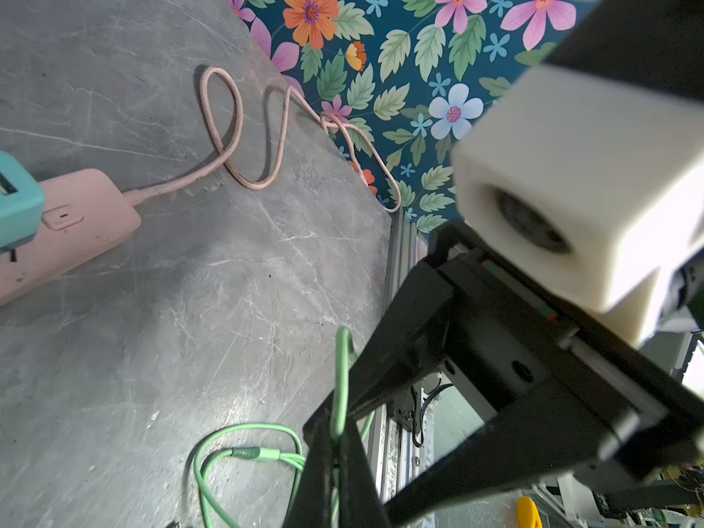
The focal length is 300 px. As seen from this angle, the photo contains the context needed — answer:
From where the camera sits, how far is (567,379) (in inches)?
3.47

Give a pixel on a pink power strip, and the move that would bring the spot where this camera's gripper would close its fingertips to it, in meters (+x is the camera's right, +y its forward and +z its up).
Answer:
[70, 232], offset (-0.161, 0.071, 0.068)

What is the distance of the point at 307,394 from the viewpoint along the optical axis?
0.301 metres

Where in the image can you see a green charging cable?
[343,365]

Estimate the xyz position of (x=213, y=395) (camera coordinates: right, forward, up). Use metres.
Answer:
(-0.110, 0.228, -0.097)

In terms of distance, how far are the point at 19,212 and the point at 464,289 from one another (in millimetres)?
187

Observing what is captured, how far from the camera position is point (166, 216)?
0.800ft

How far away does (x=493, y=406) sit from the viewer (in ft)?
0.386

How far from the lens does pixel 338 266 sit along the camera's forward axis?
415mm

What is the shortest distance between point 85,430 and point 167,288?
96 millimetres

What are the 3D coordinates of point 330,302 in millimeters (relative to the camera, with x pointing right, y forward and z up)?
(-29, 377, -46)

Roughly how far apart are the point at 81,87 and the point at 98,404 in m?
0.224

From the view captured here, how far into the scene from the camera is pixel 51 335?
0.167 meters

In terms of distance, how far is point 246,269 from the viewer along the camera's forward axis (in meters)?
0.291

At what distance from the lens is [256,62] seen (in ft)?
1.370

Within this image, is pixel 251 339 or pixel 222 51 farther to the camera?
pixel 222 51

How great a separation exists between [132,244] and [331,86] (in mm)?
427

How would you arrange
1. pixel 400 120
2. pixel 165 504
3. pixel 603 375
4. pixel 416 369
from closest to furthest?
pixel 603 375, pixel 416 369, pixel 165 504, pixel 400 120

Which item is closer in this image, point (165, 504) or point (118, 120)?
point (165, 504)
